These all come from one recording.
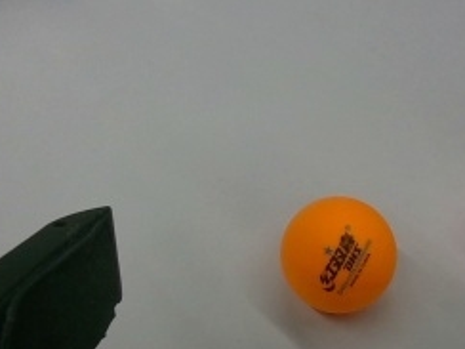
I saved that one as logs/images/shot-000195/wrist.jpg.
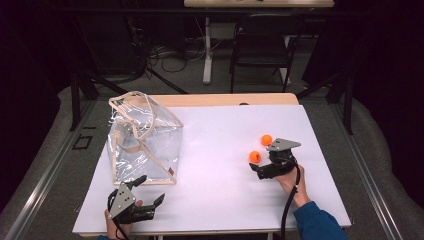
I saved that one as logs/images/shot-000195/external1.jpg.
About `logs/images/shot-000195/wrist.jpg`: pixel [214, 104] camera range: 0.215 m
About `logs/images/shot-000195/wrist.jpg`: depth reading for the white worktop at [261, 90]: 0.220 m
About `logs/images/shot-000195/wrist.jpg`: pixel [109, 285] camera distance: 0.083 m
